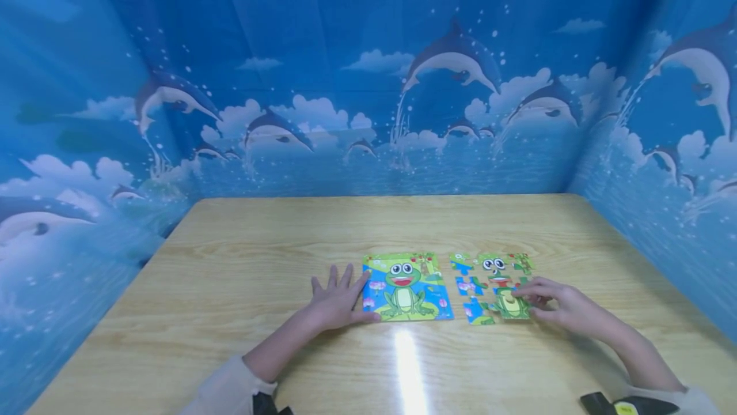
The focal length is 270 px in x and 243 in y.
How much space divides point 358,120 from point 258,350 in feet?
1.589

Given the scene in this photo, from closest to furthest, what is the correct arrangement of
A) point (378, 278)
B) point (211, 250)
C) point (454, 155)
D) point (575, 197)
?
point (378, 278), point (211, 250), point (454, 155), point (575, 197)

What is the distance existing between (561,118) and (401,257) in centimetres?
48.2

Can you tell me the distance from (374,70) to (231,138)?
1.185 ft

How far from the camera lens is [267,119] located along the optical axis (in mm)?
599

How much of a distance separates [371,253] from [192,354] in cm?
34.1

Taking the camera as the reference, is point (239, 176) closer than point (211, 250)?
No

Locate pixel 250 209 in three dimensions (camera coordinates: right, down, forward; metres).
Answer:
(-0.299, 0.004, 0.689)

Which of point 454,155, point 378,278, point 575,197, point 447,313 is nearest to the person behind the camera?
point 447,313

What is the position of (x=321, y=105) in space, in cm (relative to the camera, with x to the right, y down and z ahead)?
(-10.0, -23.6, 56.8)

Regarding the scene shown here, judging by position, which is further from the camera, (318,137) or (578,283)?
(318,137)

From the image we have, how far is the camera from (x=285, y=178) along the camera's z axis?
68.6cm

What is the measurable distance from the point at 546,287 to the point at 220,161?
0.723 metres

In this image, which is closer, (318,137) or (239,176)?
(318,137)

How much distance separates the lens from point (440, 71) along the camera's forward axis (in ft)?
1.737

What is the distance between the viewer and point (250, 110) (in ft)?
1.921

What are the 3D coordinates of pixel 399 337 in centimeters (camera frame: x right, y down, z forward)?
(4.6, 22.2, 42.3)

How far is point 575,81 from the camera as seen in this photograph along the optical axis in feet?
1.797

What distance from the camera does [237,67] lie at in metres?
0.533

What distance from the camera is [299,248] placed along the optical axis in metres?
0.580

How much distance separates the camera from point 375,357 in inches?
15.80

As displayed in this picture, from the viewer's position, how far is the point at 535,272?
1.697 ft

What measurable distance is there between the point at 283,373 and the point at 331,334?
0.087m
